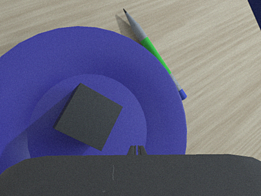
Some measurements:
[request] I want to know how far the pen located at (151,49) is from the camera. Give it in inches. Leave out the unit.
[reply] 9.6
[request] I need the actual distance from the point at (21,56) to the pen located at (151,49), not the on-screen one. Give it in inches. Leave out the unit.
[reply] 5.4
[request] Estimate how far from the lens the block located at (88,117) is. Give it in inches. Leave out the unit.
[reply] 6.8
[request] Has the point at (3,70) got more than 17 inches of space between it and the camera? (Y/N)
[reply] N
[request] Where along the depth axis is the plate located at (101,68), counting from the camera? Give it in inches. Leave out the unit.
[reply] 8.8
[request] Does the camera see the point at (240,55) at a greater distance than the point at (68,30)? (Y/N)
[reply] Y
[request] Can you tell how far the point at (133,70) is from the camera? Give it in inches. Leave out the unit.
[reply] 9.2
